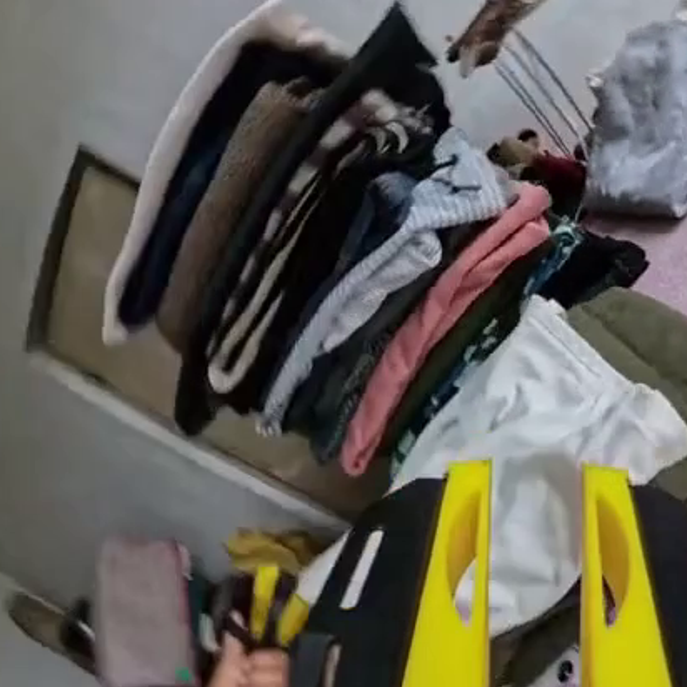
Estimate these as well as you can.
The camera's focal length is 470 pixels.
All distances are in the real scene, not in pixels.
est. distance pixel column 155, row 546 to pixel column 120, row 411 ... 0.75 metres
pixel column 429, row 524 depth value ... 0.09 metres
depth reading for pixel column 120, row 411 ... 2.37 metres
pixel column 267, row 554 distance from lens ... 2.31 metres
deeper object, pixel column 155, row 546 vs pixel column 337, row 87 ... Pixel column 155, row 546
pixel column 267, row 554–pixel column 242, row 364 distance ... 2.00 metres
